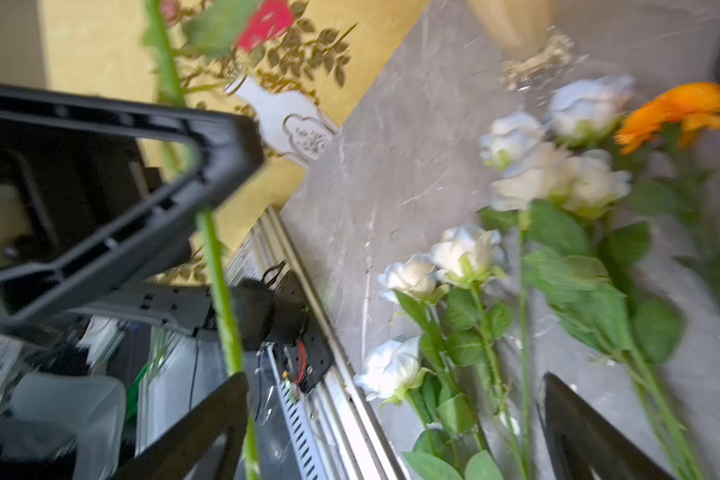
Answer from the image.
What's the hand-relative offset to the green stem @ (x=502, y=403)?

Right 10.1 centimetres, then down 16.7 centimetres, then forward 10.6 centimetres.

what in-plane offset gets the end effector aligned with the pale blue-white rose @ (x=588, y=105) in the wrist cam view

Right 19.2 centimetres, then up 5.7 centimetres.

In gripper-forward terms, how far away is the pale blue-white rose @ (x=588, y=105) from the tips?

24.0 centimetres.

